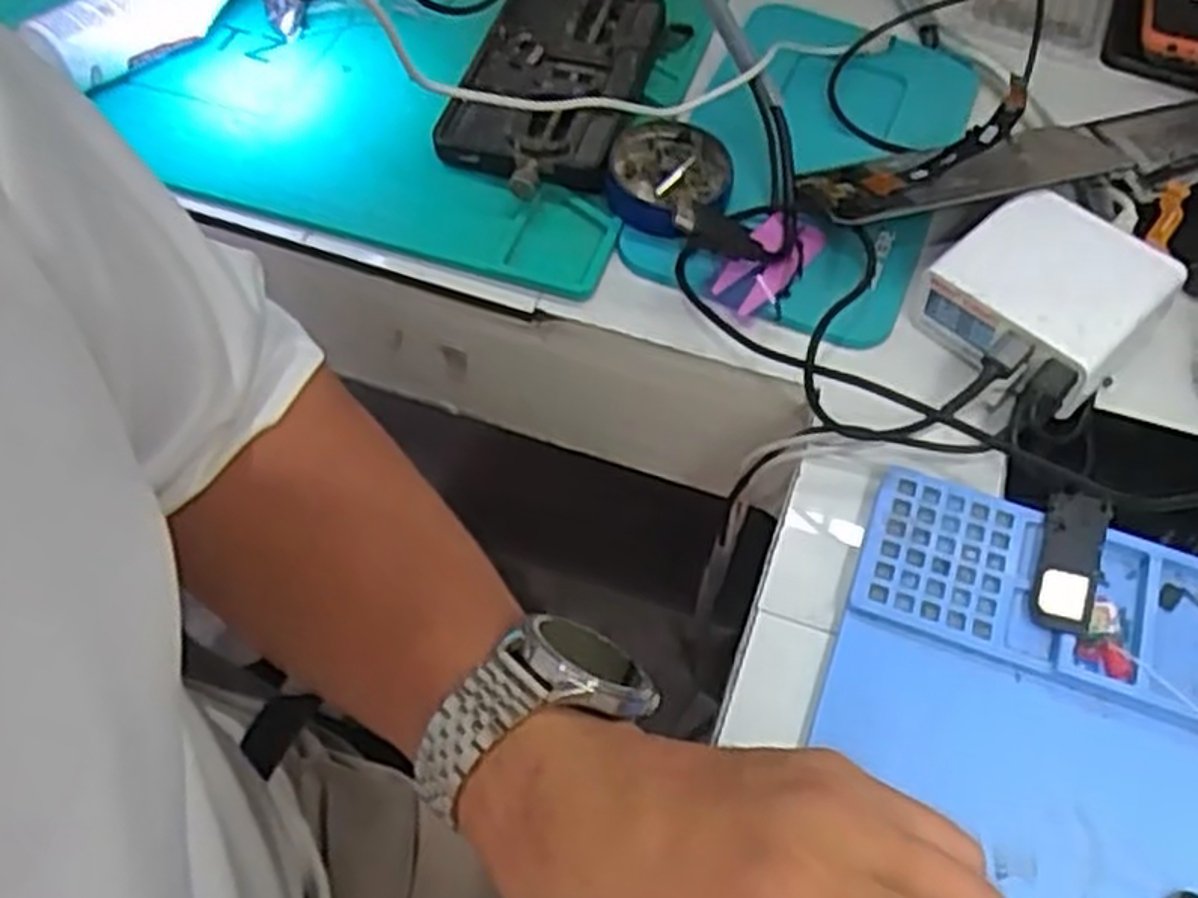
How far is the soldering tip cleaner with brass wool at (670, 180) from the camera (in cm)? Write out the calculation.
Edge pixels: (606, 180), (733, 180)
True size ≈ 6.2 cm
Apparent size = 733 − 606 = 127 px
Focal length ≈ 1050 px
Depth = focal length × true size / apparent size = 1050 × 6.2 / 127 = 51.3 cm
